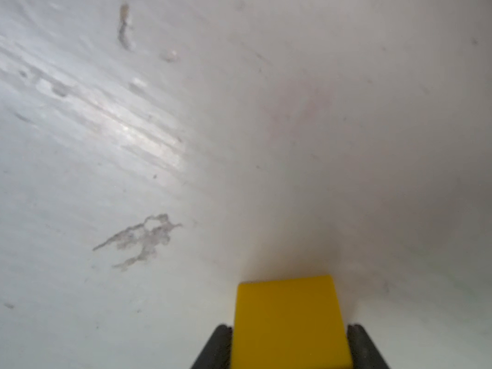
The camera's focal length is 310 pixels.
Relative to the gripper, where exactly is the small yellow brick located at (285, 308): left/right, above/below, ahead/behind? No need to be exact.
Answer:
left: 1 millimetre, up: 10 millimetres and forward: 3 millimetres
